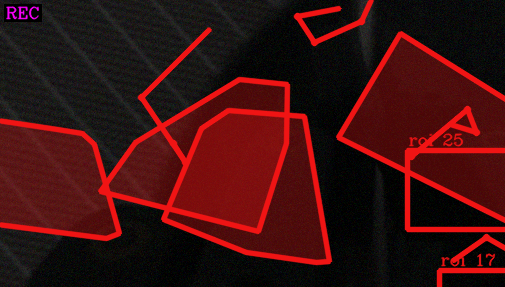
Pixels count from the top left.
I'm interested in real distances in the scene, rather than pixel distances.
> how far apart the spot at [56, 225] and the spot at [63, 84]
4.0 centimetres.
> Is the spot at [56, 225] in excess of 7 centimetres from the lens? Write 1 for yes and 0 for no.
1
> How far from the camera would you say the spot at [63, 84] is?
15.3 centimetres.
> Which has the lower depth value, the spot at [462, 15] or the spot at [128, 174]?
The spot at [462, 15].
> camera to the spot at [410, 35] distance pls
9.8 centimetres.
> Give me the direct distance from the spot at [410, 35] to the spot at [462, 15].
3.7 centimetres.
